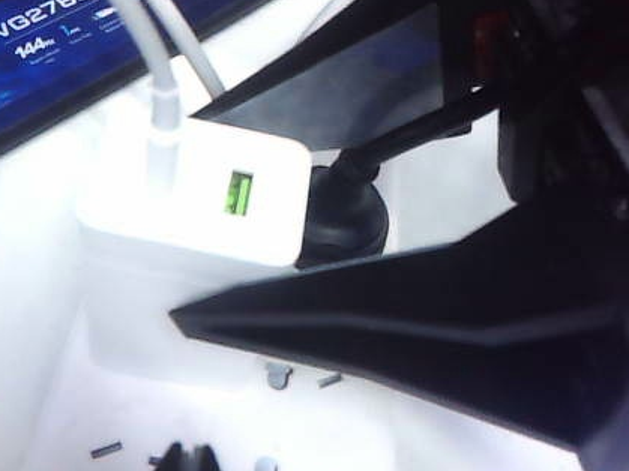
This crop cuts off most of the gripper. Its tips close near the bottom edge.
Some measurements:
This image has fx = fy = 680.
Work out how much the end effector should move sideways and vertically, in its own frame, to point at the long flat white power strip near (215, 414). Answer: 4 mm left, 78 mm down.
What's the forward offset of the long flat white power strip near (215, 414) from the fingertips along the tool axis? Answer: 75 mm.
